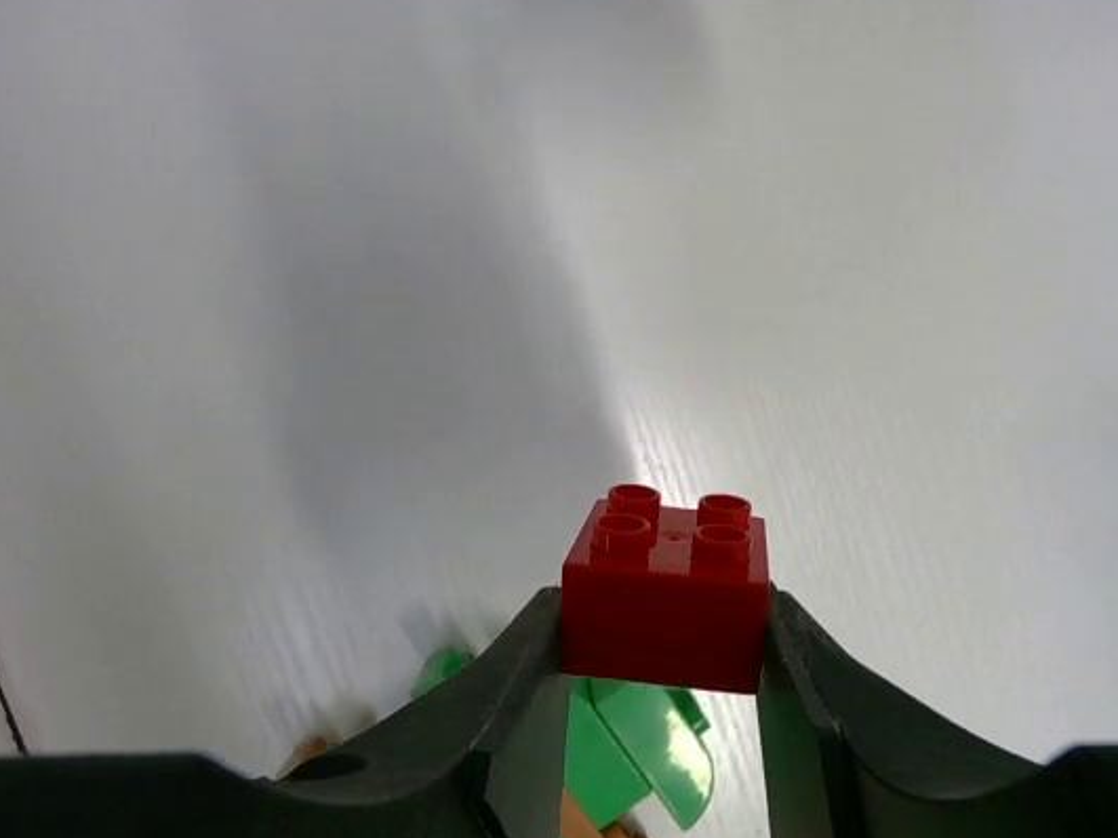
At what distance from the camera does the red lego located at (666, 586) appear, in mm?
124 mm from the camera.
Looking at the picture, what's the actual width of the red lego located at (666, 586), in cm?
I'd estimate 3.1 cm.
